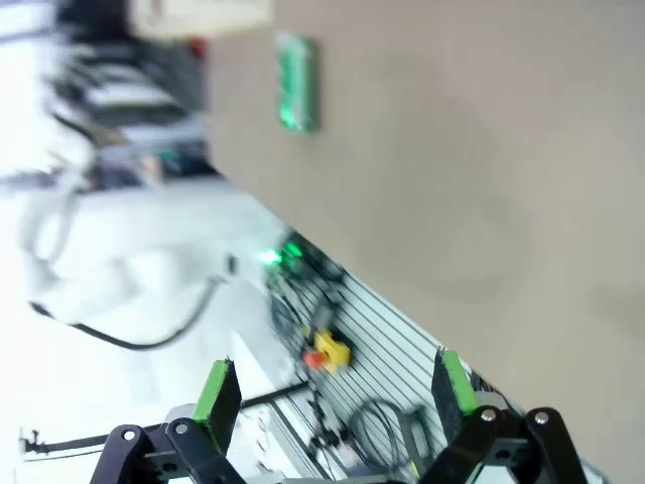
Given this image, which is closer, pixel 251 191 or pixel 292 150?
pixel 292 150

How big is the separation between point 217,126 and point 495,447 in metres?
0.965

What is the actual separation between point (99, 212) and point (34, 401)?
112.4 cm

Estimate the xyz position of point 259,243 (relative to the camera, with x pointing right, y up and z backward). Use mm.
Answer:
(-161, 20, -941)

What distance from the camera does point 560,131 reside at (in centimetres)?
24.8

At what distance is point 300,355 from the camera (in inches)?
39.64

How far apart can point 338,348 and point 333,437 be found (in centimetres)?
27.4

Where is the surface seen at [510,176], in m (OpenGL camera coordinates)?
(0.167, 0.066, -0.299)

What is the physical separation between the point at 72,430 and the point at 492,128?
2.322 metres

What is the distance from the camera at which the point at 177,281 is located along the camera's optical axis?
841 mm

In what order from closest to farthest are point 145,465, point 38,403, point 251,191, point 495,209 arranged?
point 145,465 < point 495,209 < point 251,191 < point 38,403

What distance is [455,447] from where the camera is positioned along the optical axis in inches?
3.44

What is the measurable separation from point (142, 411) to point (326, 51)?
207.3cm

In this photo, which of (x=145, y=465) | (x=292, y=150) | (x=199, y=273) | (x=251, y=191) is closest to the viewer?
(x=145, y=465)

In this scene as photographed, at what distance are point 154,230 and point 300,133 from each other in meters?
1.284

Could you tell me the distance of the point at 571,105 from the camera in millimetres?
233

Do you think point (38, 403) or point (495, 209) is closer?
point (495, 209)

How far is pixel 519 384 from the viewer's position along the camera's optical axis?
0.319 meters

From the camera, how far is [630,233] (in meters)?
0.213

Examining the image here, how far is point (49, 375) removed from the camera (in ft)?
4.864

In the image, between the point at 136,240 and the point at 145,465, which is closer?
the point at 145,465

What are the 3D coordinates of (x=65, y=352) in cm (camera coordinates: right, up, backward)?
(-129.1, -50.6, -151.1)

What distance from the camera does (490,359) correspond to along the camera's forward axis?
35.0 centimetres
